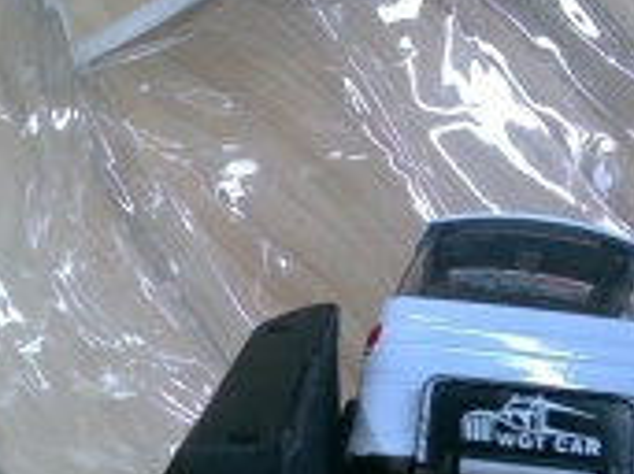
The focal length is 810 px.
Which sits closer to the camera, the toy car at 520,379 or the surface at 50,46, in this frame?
the toy car at 520,379
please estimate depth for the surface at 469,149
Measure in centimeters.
29.3 centimeters
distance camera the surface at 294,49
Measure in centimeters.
31.0 centimeters
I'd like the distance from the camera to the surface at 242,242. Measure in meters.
0.289 meters
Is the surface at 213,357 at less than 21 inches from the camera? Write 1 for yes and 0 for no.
1
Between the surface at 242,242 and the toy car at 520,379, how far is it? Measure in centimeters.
20.6 centimeters
